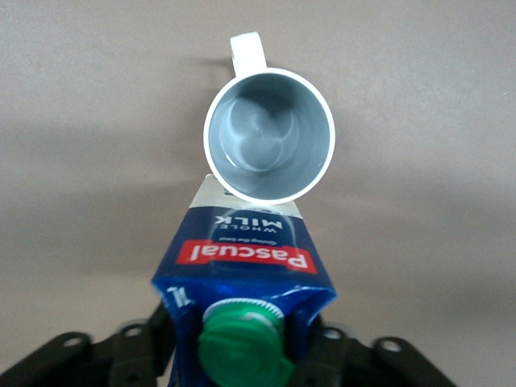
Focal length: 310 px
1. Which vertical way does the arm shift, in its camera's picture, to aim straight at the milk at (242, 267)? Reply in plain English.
Per the wrist feed, pointing the jaws at the milk at (242, 267) needs a move up.
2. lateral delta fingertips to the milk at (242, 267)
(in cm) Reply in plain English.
The left/right gap between the gripper fingers and the milk at (242, 267) measures 0.3 centimeters right.
